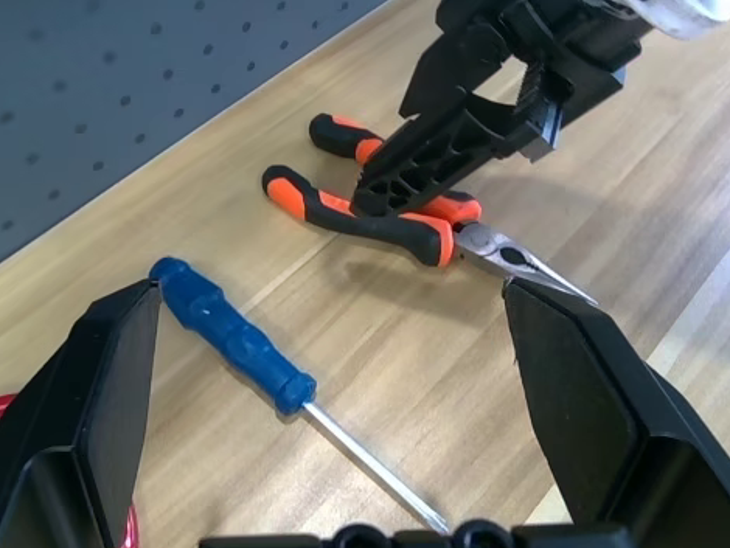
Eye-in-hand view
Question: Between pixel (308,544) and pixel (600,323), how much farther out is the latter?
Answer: 44 mm

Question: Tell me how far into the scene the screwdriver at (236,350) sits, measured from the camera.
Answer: 261 mm

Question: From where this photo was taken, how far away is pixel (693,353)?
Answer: 285 mm

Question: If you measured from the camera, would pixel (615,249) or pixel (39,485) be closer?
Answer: Pixel (39,485)

